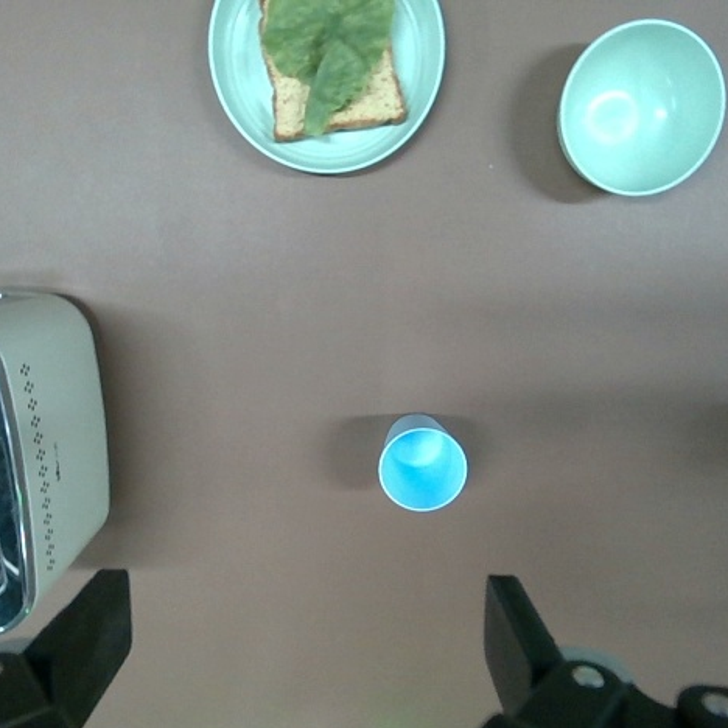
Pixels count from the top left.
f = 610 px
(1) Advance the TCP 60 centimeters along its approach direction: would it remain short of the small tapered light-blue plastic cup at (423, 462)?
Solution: No.
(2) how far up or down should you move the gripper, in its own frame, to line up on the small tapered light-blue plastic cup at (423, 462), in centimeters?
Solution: Down by 5.5 centimeters.
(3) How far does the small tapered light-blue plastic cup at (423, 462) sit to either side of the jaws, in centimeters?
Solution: Right by 8.4 centimeters.
